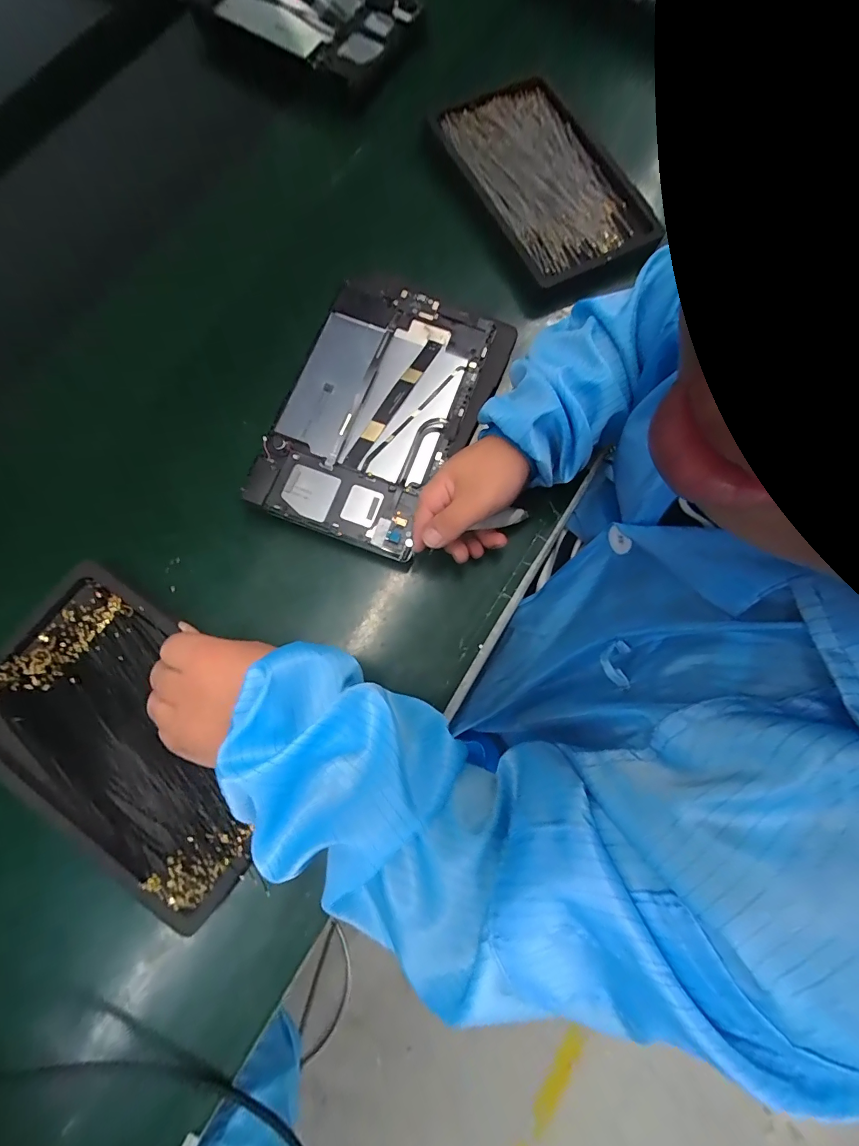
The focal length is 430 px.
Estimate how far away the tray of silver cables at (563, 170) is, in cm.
45.3
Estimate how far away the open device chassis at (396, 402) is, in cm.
37.6
